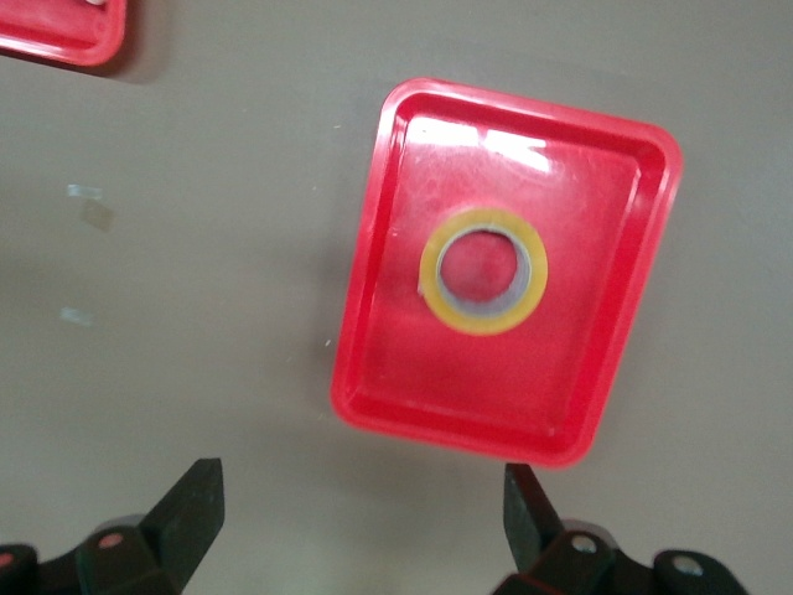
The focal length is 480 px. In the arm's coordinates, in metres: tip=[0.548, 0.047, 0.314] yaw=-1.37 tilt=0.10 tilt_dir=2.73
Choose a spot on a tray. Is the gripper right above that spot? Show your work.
Tray: at (409, 384)
Spot straight below the gripper: (404, 296)
Offset right in the image: about 0.004 m
Offset up in the image: about -0.094 m
Image right, in the arm's axes = (cos(yaw), sin(yaw)) = (cos(-1.37), sin(-1.37)) = (0.199, -0.980)
Image up, in the arm's axes = (-sin(yaw), cos(yaw)) = (0.980, 0.199)
Move = offset right * image right + offset up * image up = 0.004 * (0.199, -0.980) + (-0.094) * (0.980, 0.199) = (-0.091, -0.023) m
Goal = tip + move = (0.548, 0.047) + (-0.091, -0.023) = (0.457, 0.024) m
Length of the move = sqrt((-0.091)^2 + (-0.023)^2) = 0.094 m
Lined up (within 0.02 m)? 0.094 >= 0.02, so no
